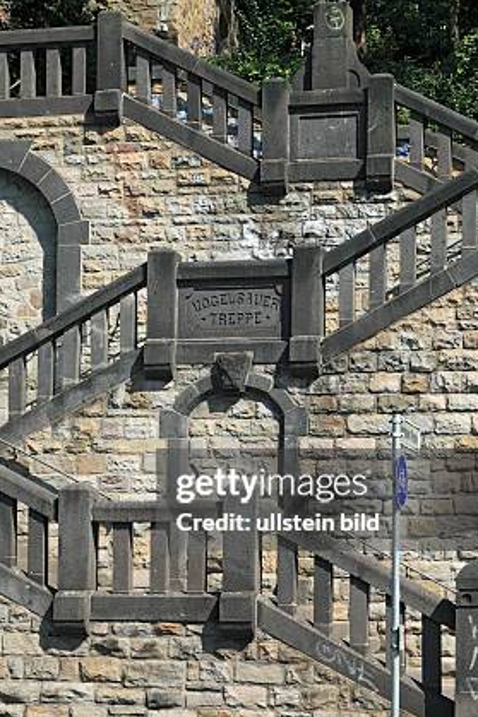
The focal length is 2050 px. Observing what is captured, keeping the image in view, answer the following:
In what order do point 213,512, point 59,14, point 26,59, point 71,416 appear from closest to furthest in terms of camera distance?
point 213,512, point 71,416, point 26,59, point 59,14

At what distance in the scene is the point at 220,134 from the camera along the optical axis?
75.2ft

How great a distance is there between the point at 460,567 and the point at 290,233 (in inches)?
201

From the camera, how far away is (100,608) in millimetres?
16706

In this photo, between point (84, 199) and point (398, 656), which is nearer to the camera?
point (398, 656)

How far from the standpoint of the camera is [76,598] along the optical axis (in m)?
16.6

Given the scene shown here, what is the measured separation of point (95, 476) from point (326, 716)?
472 centimetres

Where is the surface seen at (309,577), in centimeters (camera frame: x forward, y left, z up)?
(1907, -65, -203)

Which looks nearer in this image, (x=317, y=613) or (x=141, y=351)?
(x=317, y=613)

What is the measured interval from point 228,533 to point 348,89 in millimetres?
7349

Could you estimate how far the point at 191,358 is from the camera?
64.8 ft

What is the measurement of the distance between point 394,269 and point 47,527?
5886 millimetres

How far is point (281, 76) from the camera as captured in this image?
28784mm

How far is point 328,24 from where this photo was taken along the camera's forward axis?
22881 mm

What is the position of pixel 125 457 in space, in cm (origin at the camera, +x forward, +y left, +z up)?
(1992, 110, -96)

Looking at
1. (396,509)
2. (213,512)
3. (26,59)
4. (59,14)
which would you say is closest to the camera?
(396,509)

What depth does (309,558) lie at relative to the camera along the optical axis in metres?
19.0

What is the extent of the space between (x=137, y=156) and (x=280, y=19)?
1121 centimetres

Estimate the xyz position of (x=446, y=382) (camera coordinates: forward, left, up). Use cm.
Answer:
(1898, -192, -22)

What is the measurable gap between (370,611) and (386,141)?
5816mm

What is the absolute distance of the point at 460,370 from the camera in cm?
1896

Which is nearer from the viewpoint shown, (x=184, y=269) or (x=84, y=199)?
(x=184, y=269)

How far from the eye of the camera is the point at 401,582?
1650 cm
